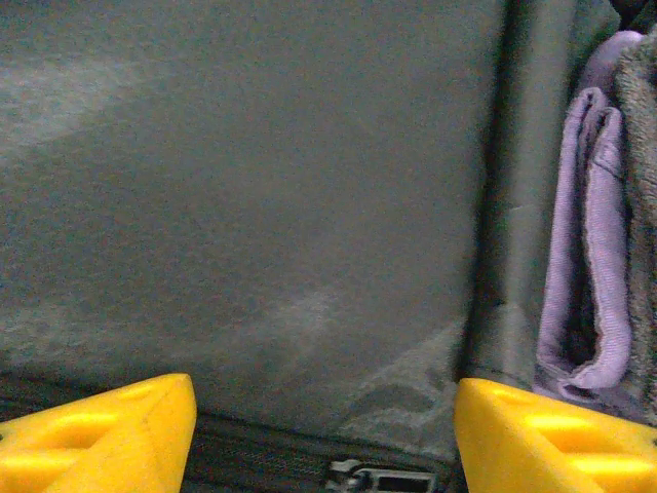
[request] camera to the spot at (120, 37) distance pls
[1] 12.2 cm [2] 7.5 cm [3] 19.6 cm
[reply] [1]
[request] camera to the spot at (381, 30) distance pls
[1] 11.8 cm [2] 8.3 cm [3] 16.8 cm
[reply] [3]
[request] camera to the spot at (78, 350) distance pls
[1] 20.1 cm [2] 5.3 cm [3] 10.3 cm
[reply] [3]
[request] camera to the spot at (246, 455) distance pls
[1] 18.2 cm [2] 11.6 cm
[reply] [2]
